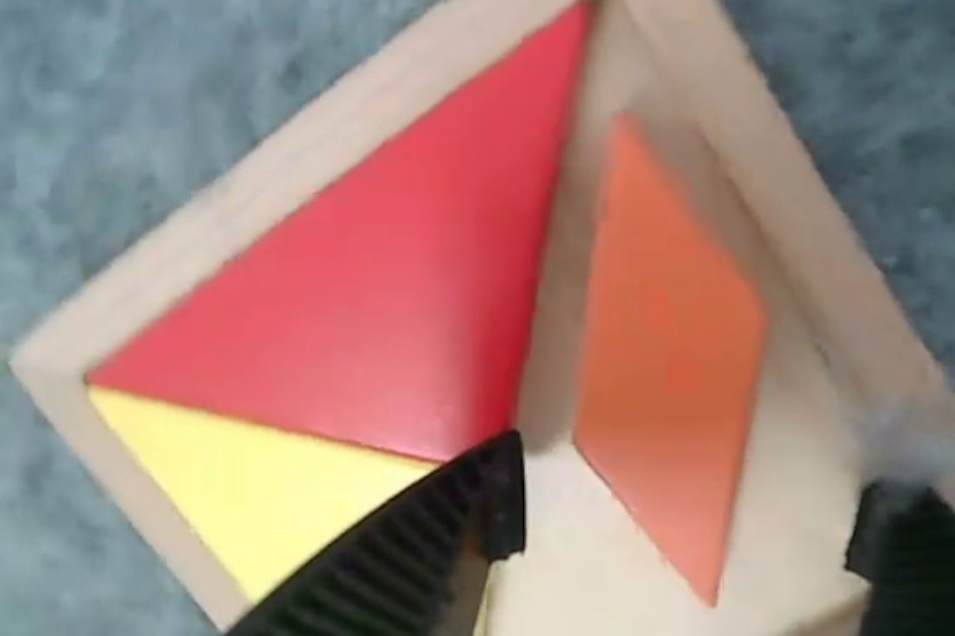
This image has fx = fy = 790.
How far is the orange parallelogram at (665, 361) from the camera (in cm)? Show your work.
Real span ≈ 2.7 cm
Endpoints: (584, 350), (758, 375)
Span in the image = √((758 − 584)² + (375 − 350)²) = 176 px
Distance from the camera = focal length × real span ÷ span in the image = 790 × 2.7 ÷ 176 = 12.1 cm
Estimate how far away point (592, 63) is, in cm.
11.6
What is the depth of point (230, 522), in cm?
14.6
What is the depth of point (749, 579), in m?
0.13
